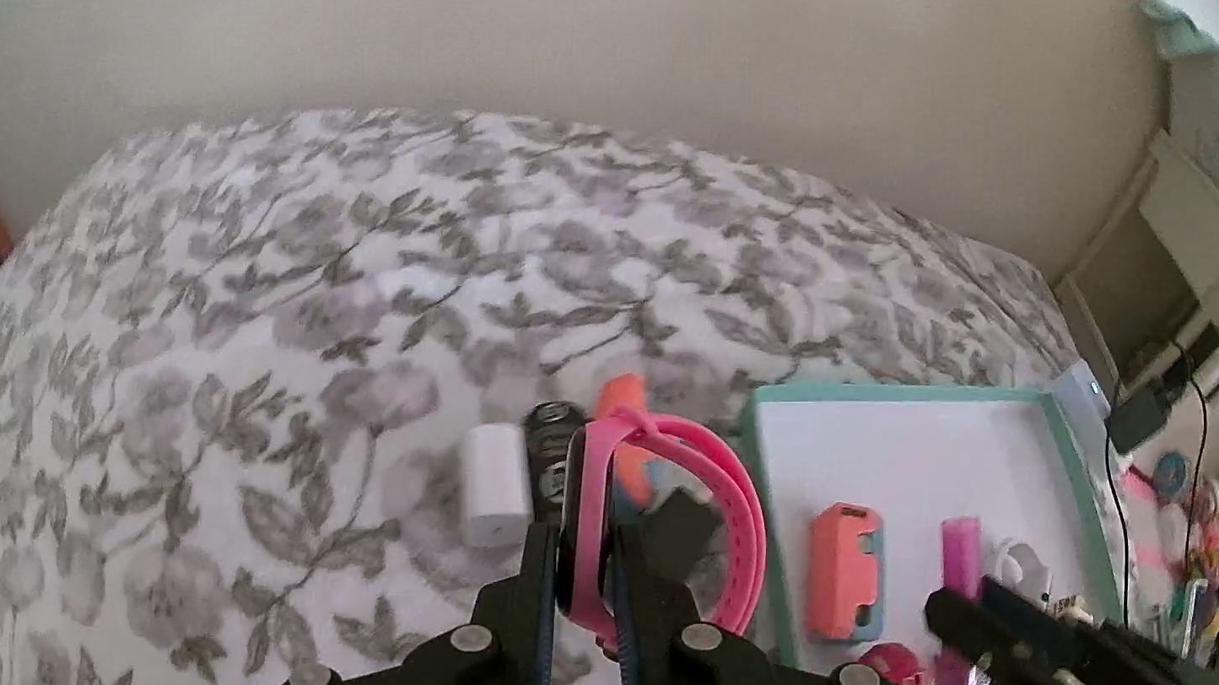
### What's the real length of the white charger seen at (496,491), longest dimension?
around 56 mm

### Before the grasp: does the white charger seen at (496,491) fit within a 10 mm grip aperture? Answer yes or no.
no

